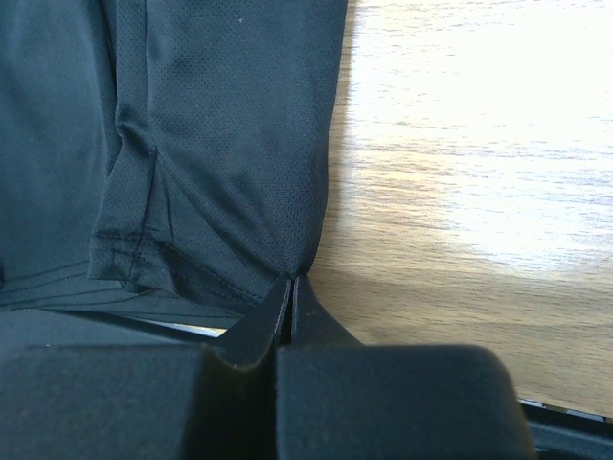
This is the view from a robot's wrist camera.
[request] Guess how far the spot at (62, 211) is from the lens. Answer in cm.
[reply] 19.0 centimetres.
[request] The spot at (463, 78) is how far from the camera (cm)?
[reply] 13.0 centimetres.
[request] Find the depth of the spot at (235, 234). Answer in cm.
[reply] 15.7 centimetres.
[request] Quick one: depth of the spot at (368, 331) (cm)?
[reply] 15.9 centimetres.
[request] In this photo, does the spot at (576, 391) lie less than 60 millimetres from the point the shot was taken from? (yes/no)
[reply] No.
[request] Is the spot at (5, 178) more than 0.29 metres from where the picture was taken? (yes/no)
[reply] No.
